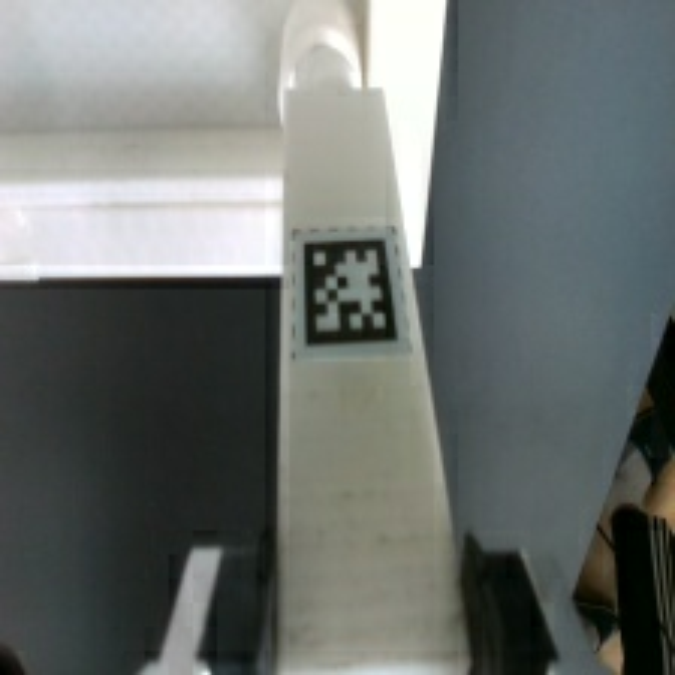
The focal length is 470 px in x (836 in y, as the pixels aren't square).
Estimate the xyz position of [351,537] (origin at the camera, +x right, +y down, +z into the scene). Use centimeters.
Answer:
(0.2, 2.0, 8.2)

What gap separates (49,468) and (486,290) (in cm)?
27.4

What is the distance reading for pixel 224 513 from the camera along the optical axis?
325 mm

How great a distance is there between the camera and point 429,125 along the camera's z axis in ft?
0.650

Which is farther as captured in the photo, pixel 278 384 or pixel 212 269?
pixel 278 384

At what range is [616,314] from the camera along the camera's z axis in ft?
0.906

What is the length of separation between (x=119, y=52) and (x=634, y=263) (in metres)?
0.268

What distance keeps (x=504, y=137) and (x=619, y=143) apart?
5.8 centimetres

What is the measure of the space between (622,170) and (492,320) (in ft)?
0.252

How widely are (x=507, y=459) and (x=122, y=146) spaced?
0.252 metres

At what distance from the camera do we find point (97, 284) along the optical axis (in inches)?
9.94

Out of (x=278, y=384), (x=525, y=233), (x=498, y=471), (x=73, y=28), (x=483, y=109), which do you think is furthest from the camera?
(x=498, y=471)

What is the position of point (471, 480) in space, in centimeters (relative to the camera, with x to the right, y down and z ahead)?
(8.8, 5.7, 32.5)

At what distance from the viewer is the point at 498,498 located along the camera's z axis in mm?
333

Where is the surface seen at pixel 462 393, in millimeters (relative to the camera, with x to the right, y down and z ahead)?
(74, 21, 295)

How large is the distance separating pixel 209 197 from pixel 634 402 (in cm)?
26.8

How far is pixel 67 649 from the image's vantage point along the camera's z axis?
0.376 metres

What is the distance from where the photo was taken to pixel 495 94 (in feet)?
0.737

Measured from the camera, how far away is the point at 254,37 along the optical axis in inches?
8.13

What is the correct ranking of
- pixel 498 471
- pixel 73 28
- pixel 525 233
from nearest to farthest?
pixel 73 28 → pixel 525 233 → pixel 498 471

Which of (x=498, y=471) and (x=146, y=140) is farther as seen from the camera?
(x=498, y=471)

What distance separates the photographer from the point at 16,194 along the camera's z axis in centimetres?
20.1

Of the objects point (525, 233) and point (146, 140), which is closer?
point (146, 140)
